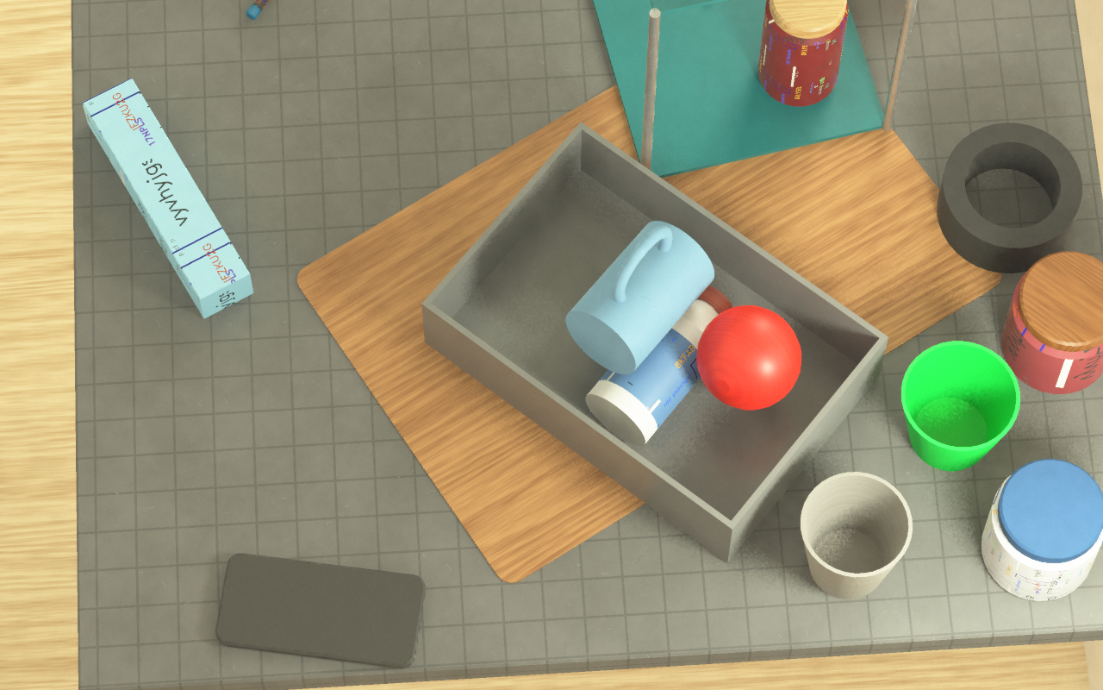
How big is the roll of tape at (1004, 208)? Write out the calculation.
Real span ≈ 12.0 cm
Endpoints: (985, 268), (1032, 126)
Apparent span = √((1032 − 985)² + (268 − 126)²) = 150 px
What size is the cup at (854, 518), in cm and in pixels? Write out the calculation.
Real span ≈ 9.2 cm
Endpoints: (844, 472), (871, 591)
Apparent span = √((871 − 844)² + (591 − 472)²) = 122 px
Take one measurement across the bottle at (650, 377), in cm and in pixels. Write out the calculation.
Real span ≈ 13.9 cm
Endpoints: (608, 429), (721, 293)
Apparent span = √((721 − 608)² + (429 − 293)²) = 177 px
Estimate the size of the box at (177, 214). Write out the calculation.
Real span ≈ 20.6 cm
Endpoints: (105, 91), (231, 304)
Apparent span = √((231 − 105)² + (304 − 91)²) = 247 px
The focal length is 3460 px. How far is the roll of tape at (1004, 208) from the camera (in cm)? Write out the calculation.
Depth = focal length × real span / apparent span = 3460 × 12.0 / 150 = 276.8 cm
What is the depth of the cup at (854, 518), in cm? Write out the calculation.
Depth = focal length × real span / apparent span = 3460 × 9.2 / 122 = 260.9 cm
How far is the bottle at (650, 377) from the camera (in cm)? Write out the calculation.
Depth = focal length × real span / apparent span = 3460 × 13.9 / 177 = 271.7 cm
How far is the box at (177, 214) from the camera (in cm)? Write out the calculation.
Depth = focal length × real span / apparent span = 3460 × 20.6 / 247 = 288.6 cm
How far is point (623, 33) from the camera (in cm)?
284.4
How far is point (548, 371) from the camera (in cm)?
272.7
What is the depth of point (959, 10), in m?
2.861
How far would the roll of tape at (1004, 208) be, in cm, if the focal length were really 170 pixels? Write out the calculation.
Depth = focal length × real span / apparent span = 170 × 12.0 / 150 = 13.6 cm
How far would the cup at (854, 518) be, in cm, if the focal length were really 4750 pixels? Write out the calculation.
Depth = focal length × real span / apparent span = 4750 × 9.2 / 122 = 358.2 cm
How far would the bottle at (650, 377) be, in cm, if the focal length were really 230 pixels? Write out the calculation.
Depth = focal length × real span / apparent span = 230 × 13.9 / 177 = 18.1 cm
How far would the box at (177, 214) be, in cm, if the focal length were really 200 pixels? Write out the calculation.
Depth = focal length × real span / apparent span = 200 × 20.6 / 247 = 16.7 cm
